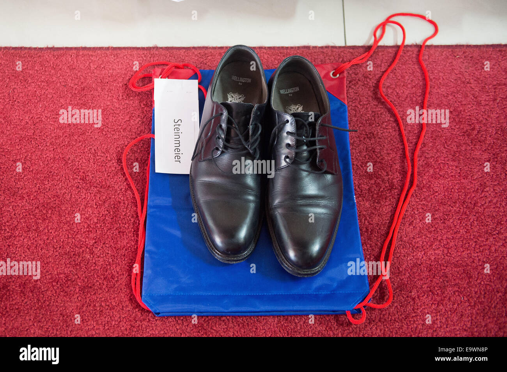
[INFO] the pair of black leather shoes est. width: 197 mm
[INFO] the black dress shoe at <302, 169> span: 295 mm
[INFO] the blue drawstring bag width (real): 335 mm
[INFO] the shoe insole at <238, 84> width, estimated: 66 mm
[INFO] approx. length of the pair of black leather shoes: 304 mm
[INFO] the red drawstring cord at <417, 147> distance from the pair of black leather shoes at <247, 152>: 284 mm
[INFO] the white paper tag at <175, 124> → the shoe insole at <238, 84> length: 116 mm
